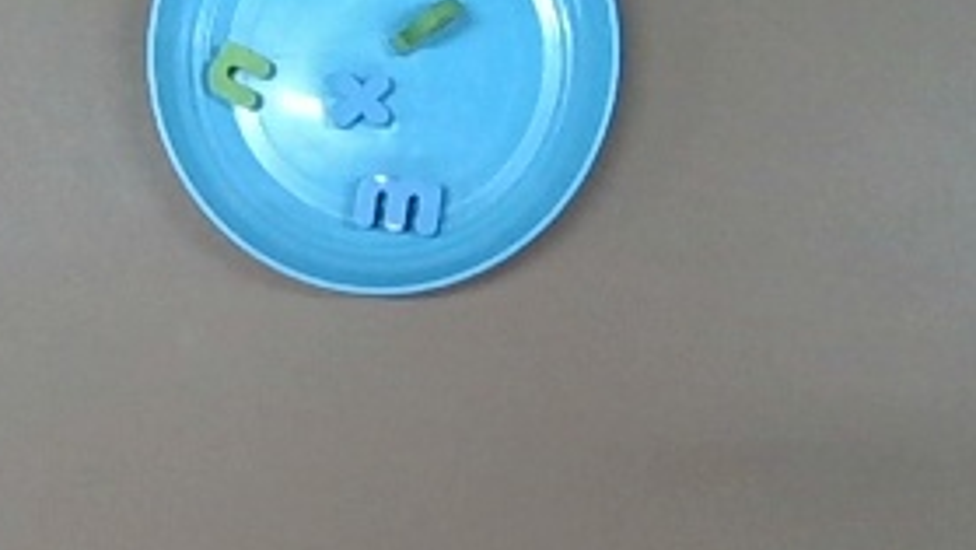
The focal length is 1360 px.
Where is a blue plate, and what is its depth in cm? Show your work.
Pixel: (383, 40)
Edges: (148, 52), (617, 52)
Size in pixels = 617 − 148 = 469 px
Real size ≈ 19.8 cm
Distance = focal length × real size / size in pixels = 1360 × 19.8 / 469 = 57.4 cm
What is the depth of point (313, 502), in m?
0.622
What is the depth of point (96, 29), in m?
0.597
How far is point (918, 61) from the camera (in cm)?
58.3
